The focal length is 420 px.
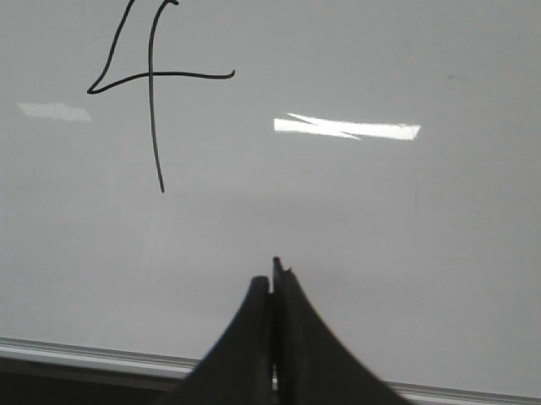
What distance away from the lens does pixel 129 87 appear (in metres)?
0.346

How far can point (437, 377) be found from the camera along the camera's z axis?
0.345m

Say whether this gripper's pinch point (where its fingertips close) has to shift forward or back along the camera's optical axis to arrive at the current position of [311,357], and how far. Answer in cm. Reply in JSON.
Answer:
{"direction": "back", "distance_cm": 4.3}

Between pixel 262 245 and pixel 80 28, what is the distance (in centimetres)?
23.4

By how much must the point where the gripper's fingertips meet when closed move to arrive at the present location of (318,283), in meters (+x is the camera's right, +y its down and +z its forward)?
(0.039, 0.044, 0.230)

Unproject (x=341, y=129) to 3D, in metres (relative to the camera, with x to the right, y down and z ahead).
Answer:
(0.059, -0.050, 0.332)

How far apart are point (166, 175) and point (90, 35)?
0.430 ft

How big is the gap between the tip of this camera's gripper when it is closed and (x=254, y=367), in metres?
0.046

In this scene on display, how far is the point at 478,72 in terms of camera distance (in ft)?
1.038

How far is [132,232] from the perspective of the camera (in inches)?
14.08

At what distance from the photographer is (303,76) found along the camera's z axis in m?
0.331

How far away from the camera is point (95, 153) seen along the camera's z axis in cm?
35.4

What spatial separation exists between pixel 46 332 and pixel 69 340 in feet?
0.072

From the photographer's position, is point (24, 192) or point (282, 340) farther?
point (24, 192)

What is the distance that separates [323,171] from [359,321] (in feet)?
0.421

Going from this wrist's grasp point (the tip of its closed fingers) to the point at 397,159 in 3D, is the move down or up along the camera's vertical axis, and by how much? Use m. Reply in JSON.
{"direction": "up", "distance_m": 0.058}

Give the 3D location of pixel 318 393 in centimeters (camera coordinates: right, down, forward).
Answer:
(0.8, 3.0, 6.3)

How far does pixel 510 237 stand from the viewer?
32.7 cm

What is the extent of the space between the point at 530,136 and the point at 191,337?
317 millimetres

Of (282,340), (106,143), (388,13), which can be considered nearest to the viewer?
(282,340)

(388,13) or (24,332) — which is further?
(24,332)

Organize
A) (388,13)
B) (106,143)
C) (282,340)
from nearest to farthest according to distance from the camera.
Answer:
(282,340) → (388,13) → (106,143)

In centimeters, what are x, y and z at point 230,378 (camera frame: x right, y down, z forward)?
(-0.6, 3.0, 6.8)

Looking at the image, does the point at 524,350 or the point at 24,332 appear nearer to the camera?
the point at 524,350

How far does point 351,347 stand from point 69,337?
0.806ft

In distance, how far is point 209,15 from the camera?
1.096 feet

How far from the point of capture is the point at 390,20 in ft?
1.048
